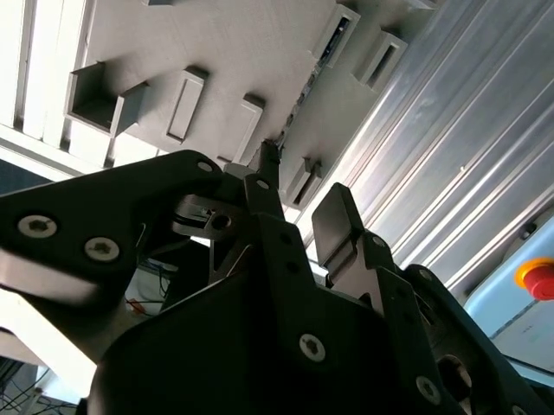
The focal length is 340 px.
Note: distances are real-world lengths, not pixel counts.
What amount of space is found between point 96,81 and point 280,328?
25.9 centimetres

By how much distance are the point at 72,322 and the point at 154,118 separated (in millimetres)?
239

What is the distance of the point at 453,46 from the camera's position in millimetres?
241

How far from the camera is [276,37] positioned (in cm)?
24.1

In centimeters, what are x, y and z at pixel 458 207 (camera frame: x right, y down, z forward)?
(16.6, 0.3, 31.1)

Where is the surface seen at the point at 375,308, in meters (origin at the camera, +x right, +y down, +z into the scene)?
(0.026, 0.028, 0.091)

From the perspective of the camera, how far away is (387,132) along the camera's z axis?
0.910ft

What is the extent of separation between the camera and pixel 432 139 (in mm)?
279

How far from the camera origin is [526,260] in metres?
0.293

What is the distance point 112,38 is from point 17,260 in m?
0.239

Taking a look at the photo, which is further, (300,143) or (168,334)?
(300,143)

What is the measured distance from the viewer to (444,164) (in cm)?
29.0

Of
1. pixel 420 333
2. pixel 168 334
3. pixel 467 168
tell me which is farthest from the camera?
pixel 467 168

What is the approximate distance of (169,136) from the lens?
27.2cm

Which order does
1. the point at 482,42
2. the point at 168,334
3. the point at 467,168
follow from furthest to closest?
1. the point at 467,168
2. the point at 482,42
3. the point at 168,334

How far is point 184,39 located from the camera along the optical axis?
0.244 metres

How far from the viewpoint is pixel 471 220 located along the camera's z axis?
31.7cm

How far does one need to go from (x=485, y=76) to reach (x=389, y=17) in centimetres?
8.7

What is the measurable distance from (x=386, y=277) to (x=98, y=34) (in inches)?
10.28

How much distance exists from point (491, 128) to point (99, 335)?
0.304 m

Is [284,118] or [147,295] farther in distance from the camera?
[147,295]

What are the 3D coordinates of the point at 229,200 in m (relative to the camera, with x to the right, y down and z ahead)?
(-0.015, -0.002, 0.112)

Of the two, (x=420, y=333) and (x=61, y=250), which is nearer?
(x=61, y=250)
